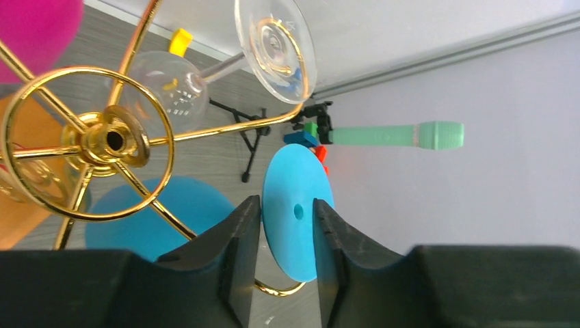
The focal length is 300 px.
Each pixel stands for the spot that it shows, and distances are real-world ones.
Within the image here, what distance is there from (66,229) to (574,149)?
2.748ft

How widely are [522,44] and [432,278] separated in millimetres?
851

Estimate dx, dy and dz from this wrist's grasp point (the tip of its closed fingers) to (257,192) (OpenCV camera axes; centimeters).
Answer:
(-6.8, 4.2, 50.2)

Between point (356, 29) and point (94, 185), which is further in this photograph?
point (356, 29)

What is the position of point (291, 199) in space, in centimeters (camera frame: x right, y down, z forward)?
(0.1, 1.8, 15.3)

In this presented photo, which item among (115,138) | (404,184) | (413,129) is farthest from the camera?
(404,184)

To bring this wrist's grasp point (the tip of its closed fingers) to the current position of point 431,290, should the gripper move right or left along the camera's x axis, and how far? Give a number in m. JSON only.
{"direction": "right", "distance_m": 0.018}

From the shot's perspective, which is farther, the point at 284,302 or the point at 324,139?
the point at 284,302

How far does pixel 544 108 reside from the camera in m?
0.63

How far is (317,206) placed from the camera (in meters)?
0.12

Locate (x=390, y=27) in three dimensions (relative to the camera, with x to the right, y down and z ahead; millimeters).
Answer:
(203, -277, 592)

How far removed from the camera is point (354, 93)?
0.88 metres

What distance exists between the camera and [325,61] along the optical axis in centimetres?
73.3

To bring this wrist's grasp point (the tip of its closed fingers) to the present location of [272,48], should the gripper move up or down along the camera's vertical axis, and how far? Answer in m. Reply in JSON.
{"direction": "up", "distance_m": 0.083}

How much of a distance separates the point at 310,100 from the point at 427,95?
0.33 m

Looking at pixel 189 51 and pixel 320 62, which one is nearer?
pixel 189 51

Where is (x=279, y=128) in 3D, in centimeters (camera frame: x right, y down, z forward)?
(-2.7, -9.2, 74.7)

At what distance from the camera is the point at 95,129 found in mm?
102

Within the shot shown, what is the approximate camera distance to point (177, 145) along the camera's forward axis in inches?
19.69

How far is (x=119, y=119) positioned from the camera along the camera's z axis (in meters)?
0.10

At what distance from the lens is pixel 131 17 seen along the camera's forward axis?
1.513 ft

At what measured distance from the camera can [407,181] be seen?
2.587ft

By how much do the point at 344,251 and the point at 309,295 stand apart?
0.77 m

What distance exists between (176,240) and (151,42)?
16.19 inches

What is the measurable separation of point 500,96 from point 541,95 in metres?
0.07

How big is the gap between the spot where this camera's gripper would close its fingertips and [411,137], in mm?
372

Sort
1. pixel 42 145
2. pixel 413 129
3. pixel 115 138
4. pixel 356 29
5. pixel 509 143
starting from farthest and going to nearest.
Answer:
pixel 509 143 > pixel 356 29 > pixel 413 129 > pixel 42 145 > pixel 115 138
